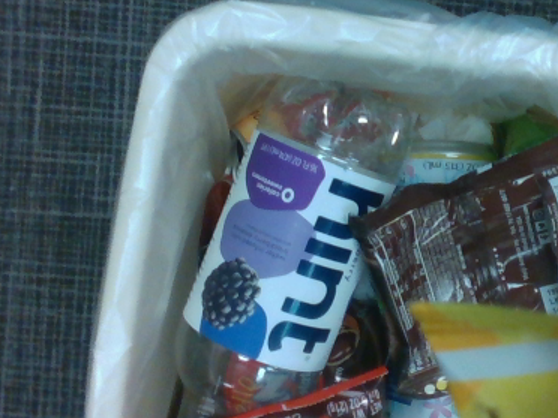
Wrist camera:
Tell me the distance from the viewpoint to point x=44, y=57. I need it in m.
0.429 m.

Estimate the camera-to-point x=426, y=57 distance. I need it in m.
0.293 m.

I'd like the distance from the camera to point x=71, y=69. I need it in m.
0.428 m.

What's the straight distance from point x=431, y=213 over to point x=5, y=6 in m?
0.224 m.

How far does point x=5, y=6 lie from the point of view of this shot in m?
0.429 m.

